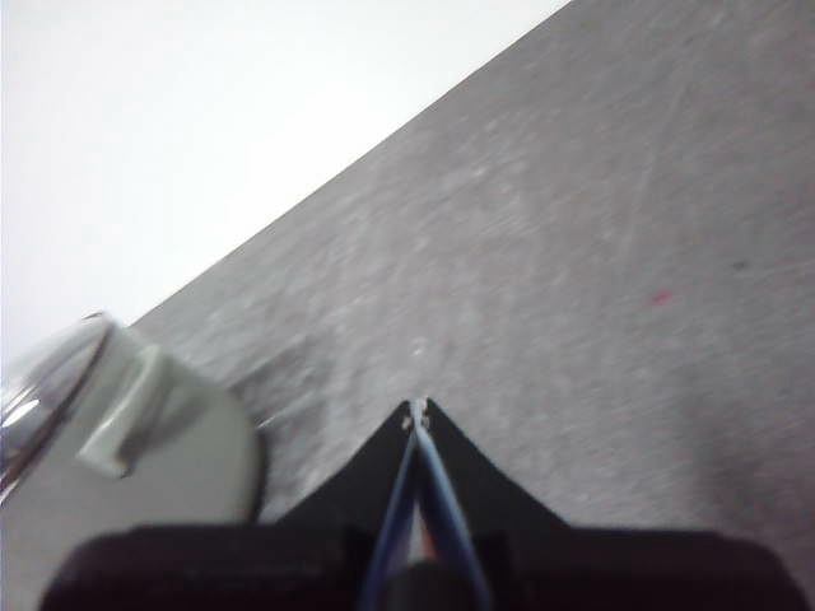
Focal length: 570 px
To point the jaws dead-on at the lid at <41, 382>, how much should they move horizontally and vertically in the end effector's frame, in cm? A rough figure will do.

28 centimeters to the left / 14 centimeters down

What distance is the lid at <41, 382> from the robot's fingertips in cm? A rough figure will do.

41 centimeters

